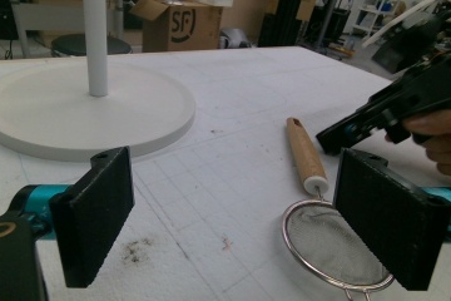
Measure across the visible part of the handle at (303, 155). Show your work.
Real size ≈ 2.0 cm
Edges: (294, 159), (315, 151)
Size in pixels = sqrt((315 - 294)^2 + (159 - 151)^2) = 22 px
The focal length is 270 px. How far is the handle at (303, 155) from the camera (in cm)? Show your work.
Depth = focal length * real size / size in pixels = 270 * 2.0 / 22 = 24.5 cm
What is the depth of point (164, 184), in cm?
21.0
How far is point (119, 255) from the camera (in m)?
0.157
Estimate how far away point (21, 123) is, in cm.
22.8
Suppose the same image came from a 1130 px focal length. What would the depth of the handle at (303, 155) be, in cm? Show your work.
Depth = focal length * real size / size in pixels = 1130 * 2.0 / 22 = 102.7 cm
